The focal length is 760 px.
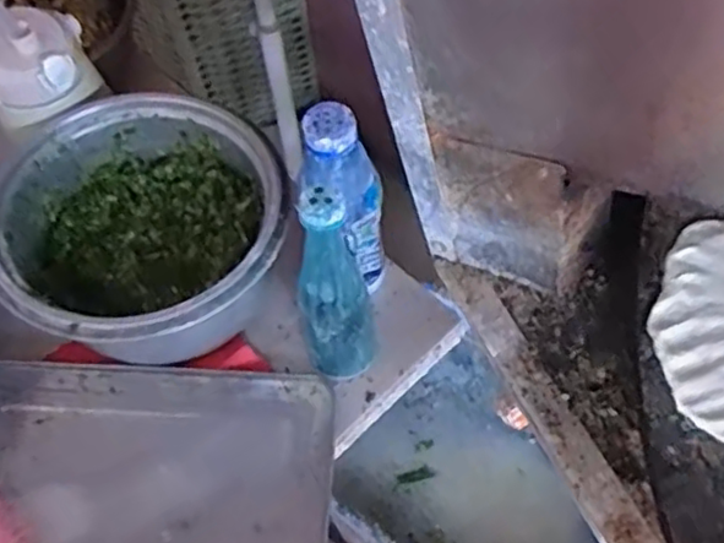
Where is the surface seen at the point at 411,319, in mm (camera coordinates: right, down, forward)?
(48, 48, 733)

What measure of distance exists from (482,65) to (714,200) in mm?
158

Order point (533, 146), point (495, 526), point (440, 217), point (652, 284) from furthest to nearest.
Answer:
point (495, 526) → point (440, 217) → point (652, 284) → point (533, 146)

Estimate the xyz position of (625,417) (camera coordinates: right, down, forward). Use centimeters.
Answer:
(20.5, 11.4, 56.8)

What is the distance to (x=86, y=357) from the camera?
70.8 cm

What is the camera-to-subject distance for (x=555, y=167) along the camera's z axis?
0.48m

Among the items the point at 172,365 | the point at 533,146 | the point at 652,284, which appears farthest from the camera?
the point at 172,365

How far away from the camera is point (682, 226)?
553mm

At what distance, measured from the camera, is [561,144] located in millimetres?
459

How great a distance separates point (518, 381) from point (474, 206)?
147 mm

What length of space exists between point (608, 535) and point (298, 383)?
30.6 centimetres

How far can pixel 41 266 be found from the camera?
0.74 m

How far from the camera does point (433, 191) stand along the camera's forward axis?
567mm

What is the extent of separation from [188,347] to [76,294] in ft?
0.35

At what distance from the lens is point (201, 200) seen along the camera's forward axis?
745 mm

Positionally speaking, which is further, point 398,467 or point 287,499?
point 398,467

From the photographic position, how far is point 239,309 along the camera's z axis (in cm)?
71.2

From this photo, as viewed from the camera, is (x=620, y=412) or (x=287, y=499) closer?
(x=620, y=412)

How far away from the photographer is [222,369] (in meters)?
0.71

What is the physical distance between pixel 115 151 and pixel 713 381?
1.883ft

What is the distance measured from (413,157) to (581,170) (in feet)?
0.38

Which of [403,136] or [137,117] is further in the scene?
[137,117]

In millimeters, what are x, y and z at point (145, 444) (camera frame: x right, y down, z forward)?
(-192, 155, 669)
